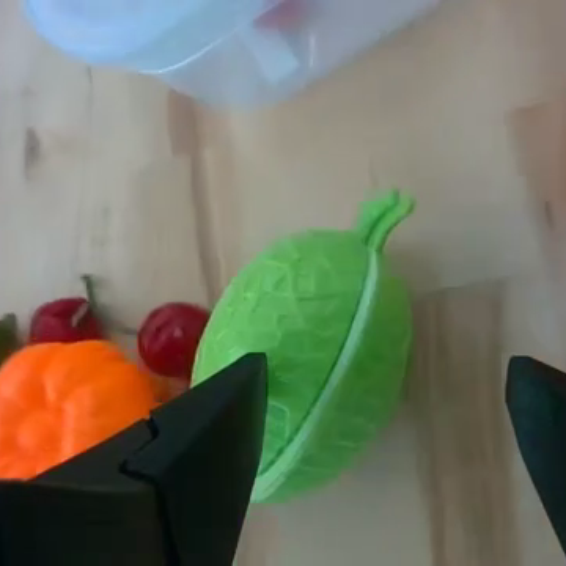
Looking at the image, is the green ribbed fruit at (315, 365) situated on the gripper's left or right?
Left.
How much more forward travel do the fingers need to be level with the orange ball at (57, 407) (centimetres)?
1.5 cm.
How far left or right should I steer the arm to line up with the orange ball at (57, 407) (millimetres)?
84 mm to the left.
